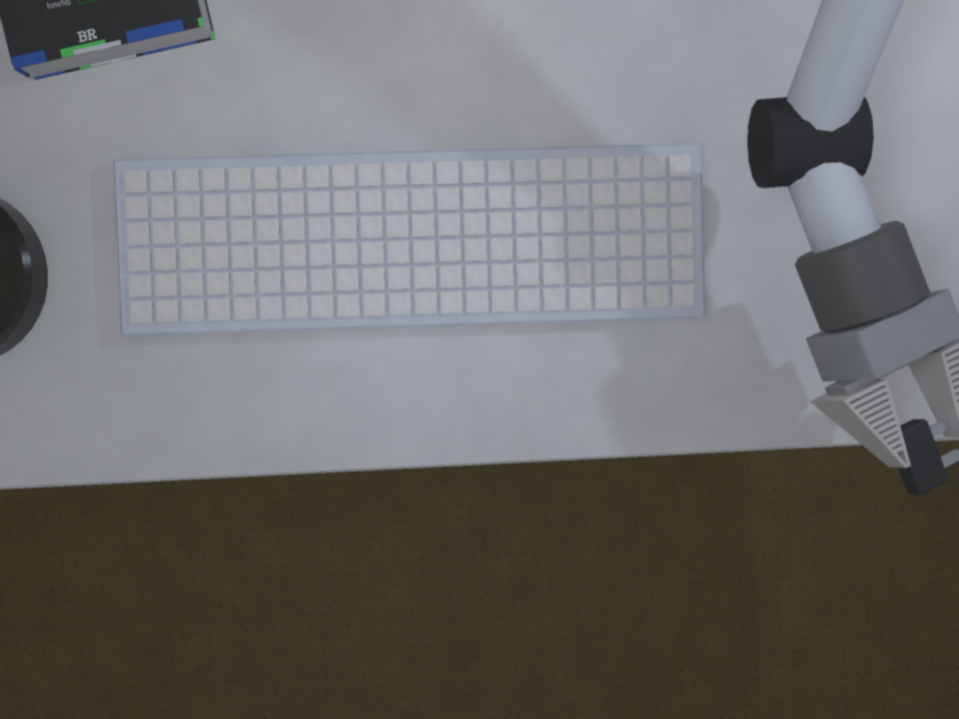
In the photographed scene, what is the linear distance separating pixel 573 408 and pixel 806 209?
0.223 meters

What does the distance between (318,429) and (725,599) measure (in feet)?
3.381

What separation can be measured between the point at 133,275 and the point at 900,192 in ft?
1.890

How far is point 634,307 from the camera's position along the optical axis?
0.720 meters

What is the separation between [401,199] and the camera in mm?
715

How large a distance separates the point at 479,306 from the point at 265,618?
1012 mm

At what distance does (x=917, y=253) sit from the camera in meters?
0.738

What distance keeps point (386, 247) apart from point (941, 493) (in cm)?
120.6

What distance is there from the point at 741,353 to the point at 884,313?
14.6cm

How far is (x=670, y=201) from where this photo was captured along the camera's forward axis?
71.7 cm

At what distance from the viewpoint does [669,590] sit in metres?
1.563

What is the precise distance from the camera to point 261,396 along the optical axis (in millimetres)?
736

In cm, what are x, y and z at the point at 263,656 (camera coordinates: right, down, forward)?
(-34.6, 47.5, 155.9)

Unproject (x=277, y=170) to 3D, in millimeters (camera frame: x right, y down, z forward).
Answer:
(-149, -139, 716)

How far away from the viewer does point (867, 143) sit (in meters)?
0.608

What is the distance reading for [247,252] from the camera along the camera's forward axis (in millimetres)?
715

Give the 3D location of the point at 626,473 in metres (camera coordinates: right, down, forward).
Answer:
(0.235, 0.183, 1.555)

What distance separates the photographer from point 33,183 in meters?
0.728
